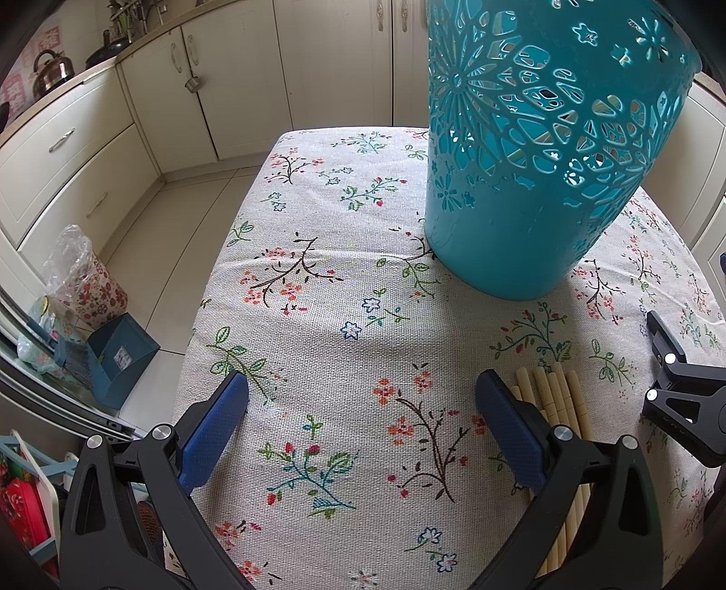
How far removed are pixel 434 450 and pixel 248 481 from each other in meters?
0.08

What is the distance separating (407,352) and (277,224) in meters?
0.12

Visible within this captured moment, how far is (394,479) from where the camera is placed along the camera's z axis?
9.4cm

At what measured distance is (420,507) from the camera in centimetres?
8.7

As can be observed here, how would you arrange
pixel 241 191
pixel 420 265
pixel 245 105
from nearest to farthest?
pixel 420 265 → pixel 245 105 → pixel 241 191

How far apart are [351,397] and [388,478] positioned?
0.04 meters

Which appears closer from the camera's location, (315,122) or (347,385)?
(347,385)

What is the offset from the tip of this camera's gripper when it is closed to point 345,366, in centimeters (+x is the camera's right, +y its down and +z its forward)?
(-0.7, -0.9, -1.0)

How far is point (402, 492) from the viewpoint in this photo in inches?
3.58

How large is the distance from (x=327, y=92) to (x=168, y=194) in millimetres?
947

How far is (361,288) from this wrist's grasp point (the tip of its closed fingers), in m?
0.05

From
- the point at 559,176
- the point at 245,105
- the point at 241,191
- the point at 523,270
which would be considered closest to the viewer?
the point at 559,176

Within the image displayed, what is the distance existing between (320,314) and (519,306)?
104 millimetres

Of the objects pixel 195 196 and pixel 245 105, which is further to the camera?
pixel 195 196

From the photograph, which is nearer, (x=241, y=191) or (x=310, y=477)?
(x=310, y=477)

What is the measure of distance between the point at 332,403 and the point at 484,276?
0.10 metres

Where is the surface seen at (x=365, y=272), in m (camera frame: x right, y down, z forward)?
(0.002, -0.019, 0.149)

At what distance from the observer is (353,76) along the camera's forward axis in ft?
2.42

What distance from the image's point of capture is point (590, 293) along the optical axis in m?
0.14

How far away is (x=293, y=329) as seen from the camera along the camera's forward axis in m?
0.13

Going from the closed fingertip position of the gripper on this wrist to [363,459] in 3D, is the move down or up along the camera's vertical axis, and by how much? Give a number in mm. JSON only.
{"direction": "down", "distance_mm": 25}

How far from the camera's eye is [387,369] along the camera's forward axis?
0.12 m

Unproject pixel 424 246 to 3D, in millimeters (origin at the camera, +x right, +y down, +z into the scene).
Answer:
(37, -36, 160)

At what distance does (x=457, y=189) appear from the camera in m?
0.11

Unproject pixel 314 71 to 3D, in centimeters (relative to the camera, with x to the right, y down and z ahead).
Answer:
(-17.0, -83.2, 71.6)

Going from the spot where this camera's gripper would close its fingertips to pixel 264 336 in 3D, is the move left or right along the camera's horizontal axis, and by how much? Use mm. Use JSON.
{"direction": "left", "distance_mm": 47}

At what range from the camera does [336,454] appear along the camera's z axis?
3.91 inches
